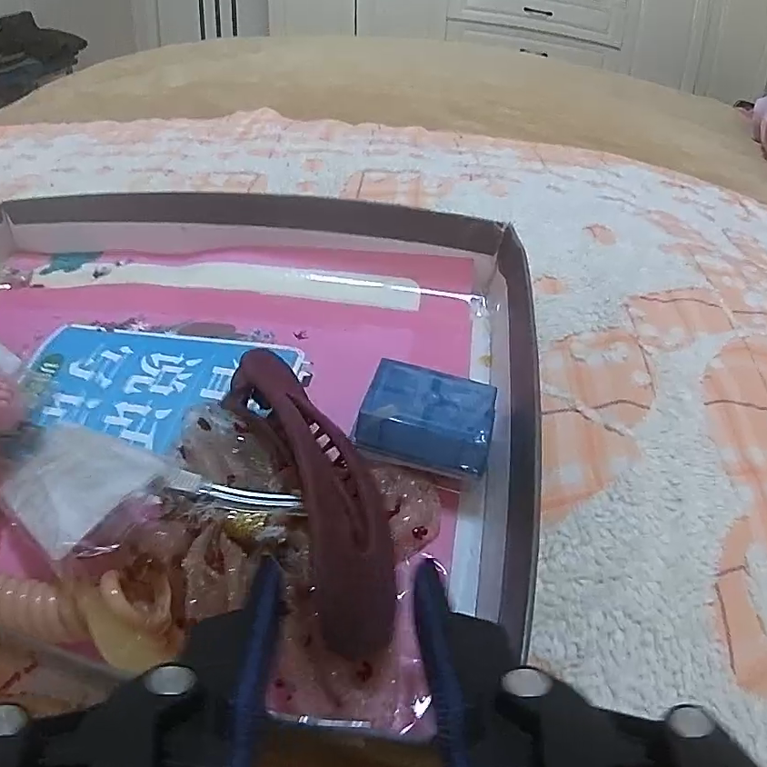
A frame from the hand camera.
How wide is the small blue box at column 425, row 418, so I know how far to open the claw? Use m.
0.041 metres wide.
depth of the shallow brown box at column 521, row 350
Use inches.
Depth: 7.3 inches.
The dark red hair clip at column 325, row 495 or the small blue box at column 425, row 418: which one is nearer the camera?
Closer: the dark red hair clip
